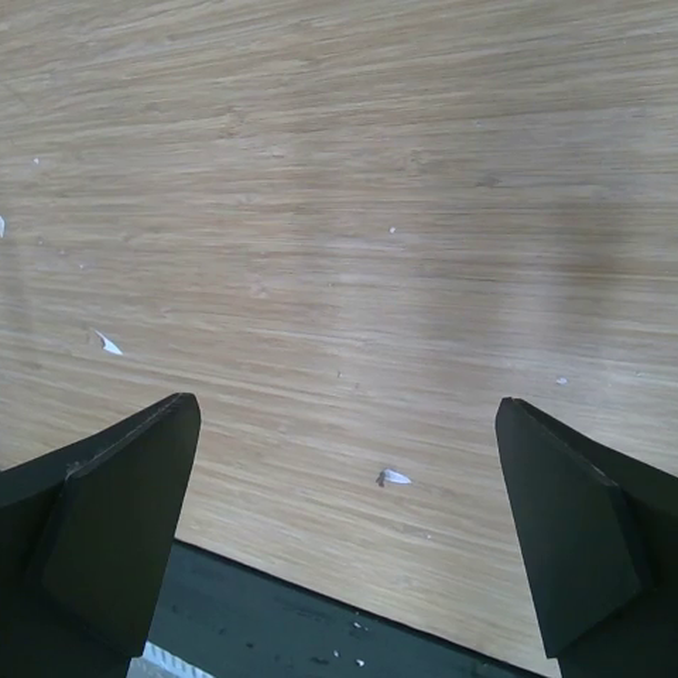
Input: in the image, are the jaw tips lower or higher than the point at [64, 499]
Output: higher
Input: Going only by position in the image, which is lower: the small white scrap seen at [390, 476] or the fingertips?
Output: the small white scrap seen at [390, 476]
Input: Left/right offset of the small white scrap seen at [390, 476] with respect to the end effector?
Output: 2.2 cm right
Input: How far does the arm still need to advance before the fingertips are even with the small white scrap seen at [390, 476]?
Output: 5.1 cm
